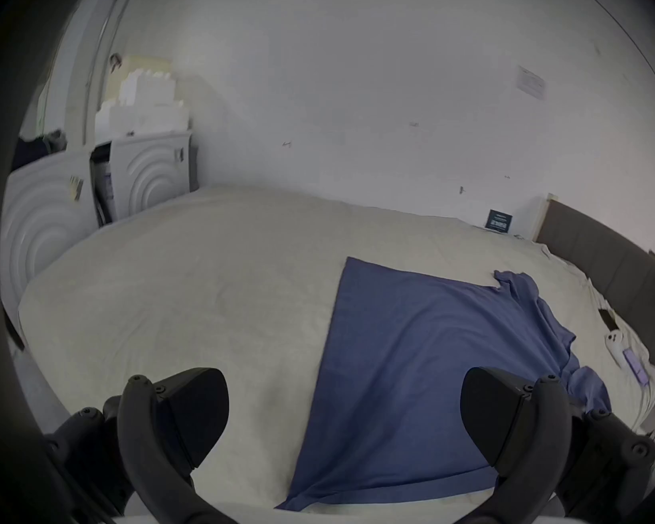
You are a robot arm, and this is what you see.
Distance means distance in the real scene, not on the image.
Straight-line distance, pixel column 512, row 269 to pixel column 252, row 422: 86.1 cm.
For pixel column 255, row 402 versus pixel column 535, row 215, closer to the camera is pixel column 255, row 402.
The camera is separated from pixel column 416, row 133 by 96.8 cm.
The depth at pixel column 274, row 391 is 25.8 cm.
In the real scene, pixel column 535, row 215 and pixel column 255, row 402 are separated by 163.7 cm, point to point.
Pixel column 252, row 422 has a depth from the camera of 21.7 cm.
